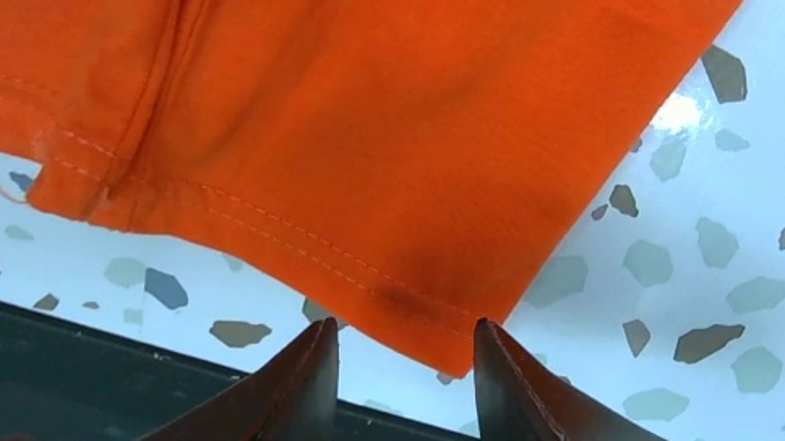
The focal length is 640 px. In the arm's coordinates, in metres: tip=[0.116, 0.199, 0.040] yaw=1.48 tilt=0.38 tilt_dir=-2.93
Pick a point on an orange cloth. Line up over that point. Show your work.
Orange cloth: at (362, 78)
Spot straight below the gripper: (417, 273)
Error right in the image ≈ -0.013 m
Error up in the image ≈ 0.052 m
Image right, in the arm's axes = (cos(yaw), sin(yaw)) = (cos(1.48), sin(1.48)) = (0.091, 0.996)
Image up, in the arm's axes = (-sin(yaw), cos(yaw)) = (-0.996, 0.091)
Move = error right * image right + error up * image up = -0.013 * (0.091, 0.996) + 0.052 * (-0.996, 0.091) = (-0.053, -0.008) m
Target = tip + move = (0.116, 0.199) + (-0.053, -0.008) = (0.063, 0.191) m
Distance to move = sqrt((-0.053)^2 + (-0.008)^2) = 0.054 m
Lined up to begin with (within 0.02 m)? 0.054 >= 0.02, so no
